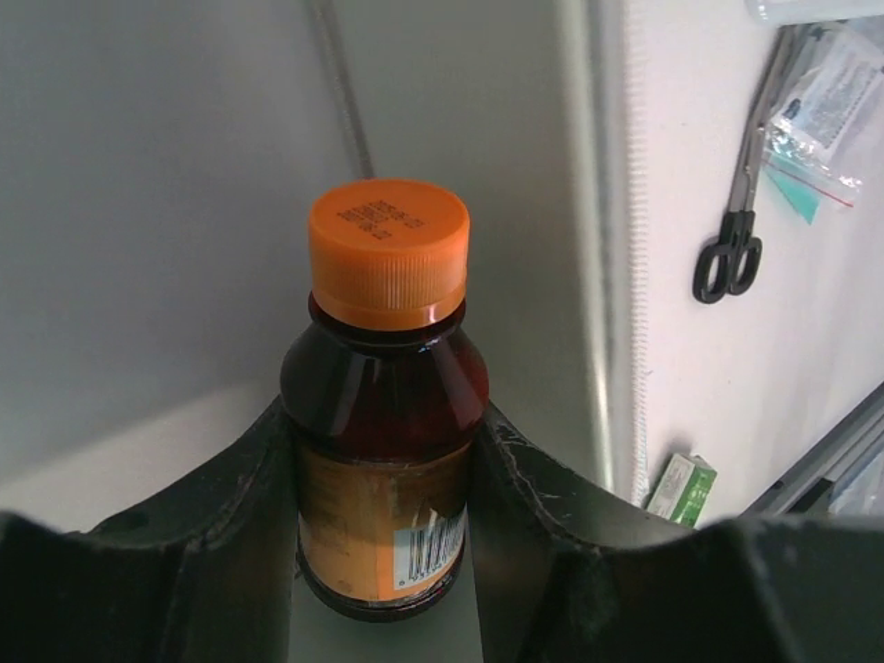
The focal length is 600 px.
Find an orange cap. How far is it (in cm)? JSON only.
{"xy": [387, 224], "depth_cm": 9.9}
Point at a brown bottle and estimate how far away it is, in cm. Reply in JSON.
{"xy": [383, 376], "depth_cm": 10.6}
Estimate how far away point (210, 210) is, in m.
0.142
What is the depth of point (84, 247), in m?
0.128
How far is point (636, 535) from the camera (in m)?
0.040
